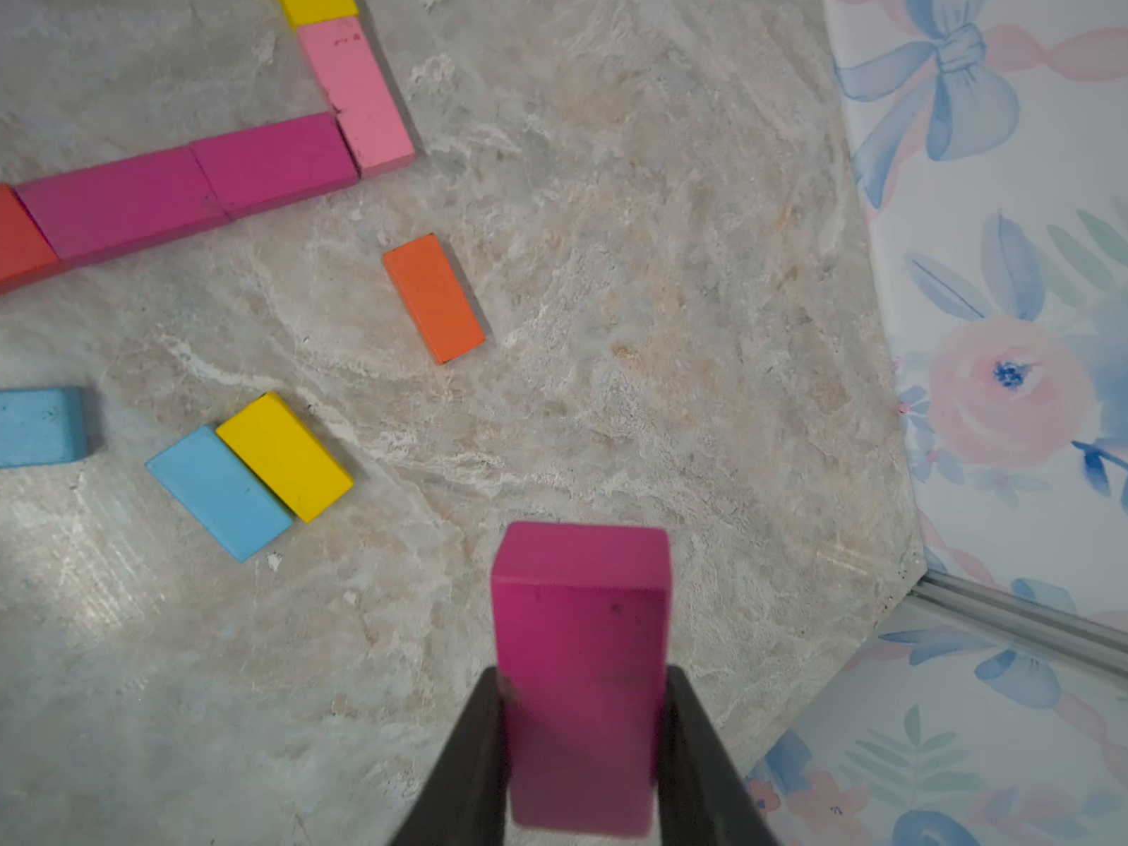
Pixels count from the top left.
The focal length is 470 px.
<question>Checking: how far is the yellow block @ [268, 438] from my camera right now?</question>
<answer>9.0 inches</answer>
<question>Checking: how far is the pink block @ [579, 579] from my camera right now?</question>
<answer>2.9 inches</answer>
<question>Checking: how far is the orange block @ [419, 267] from my camera right now?</question>
<answer>9.9 inches</answer>
<question>Checking: how far is the magenta block @ [278, 164] from my camera right now?</question>
<answer>8.6 inches</answer>
<question>How far off is the yellow block @ [268, 438] from the magenta block @ [278, 164]?</question>
<answer>4.7 inches</answer>
<question>how wide the orange block @ [419, 267] is?</question>
<answer>1.1 inches</answer>
<question>Checking: how far is the orange block @ [419, 267] from the pink block @ [579, 579]?</question>
<answer>8.7 inches</answer>
